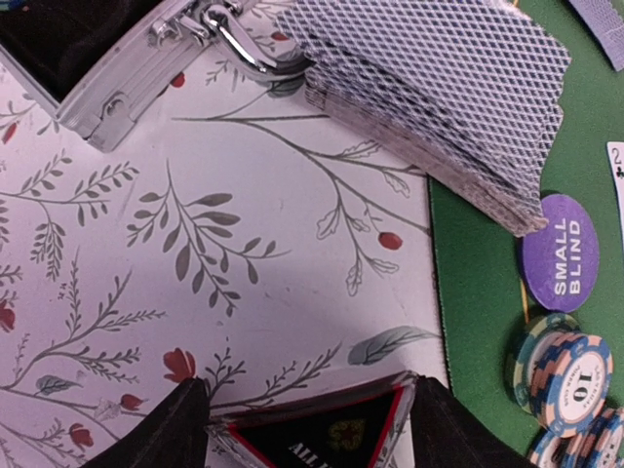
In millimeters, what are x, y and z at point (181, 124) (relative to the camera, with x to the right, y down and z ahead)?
(-45, -37, 107)

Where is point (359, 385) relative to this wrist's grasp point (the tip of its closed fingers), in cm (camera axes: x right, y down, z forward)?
(1.6, -0.1, 0.5)

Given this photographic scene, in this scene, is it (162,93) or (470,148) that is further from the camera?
(162,93)

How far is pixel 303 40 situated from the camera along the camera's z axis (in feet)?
0.304

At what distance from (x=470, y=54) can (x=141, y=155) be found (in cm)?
11.7

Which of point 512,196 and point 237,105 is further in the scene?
point 237,105

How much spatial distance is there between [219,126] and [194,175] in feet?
0.063

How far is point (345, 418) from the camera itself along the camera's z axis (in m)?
0.091

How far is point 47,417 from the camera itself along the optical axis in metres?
0.089

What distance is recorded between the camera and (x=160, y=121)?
107mm

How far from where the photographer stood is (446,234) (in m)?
0.105

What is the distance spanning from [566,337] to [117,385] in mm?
162

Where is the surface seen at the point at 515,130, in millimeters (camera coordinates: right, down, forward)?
(67, -32, 90)

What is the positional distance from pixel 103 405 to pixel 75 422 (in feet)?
0.061

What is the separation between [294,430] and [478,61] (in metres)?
0.131

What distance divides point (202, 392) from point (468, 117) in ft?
0.385

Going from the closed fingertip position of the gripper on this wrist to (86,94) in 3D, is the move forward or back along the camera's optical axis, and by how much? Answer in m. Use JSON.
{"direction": "back", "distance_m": 0.019}

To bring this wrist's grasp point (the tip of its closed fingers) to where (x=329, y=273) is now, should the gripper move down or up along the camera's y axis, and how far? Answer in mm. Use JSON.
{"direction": "up", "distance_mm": 38}

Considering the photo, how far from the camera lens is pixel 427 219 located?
10.8cm

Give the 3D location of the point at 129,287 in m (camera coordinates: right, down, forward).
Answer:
(-0.060, 0.019, 0.099)

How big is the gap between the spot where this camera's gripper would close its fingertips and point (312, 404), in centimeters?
0.4

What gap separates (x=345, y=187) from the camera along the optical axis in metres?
0.107

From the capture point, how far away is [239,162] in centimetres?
10.6

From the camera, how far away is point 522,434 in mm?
96
